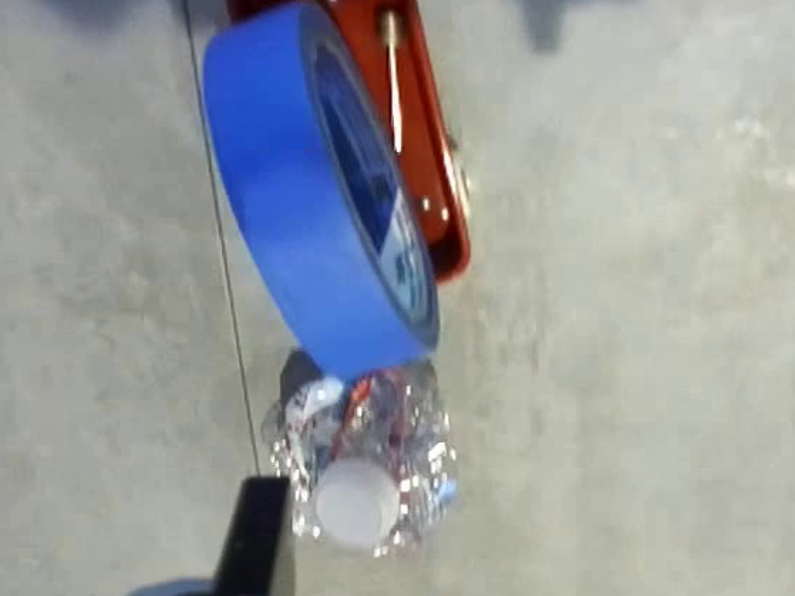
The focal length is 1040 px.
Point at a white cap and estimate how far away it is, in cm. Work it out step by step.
Location: (354, 490)
Edge pixels: (342, 544), (370, 459)
Size in the image = sqrt((370 - 342)**2 + (544 - 459)**2) = 89 px
Physical size ~ 2.9 cm
Distance from the camera = focal length * physical size / size in the image = 1040 * 2.9 / 89 = 33.9 cm
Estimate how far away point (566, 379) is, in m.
0.365
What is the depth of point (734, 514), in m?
0.386
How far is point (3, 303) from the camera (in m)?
0.380
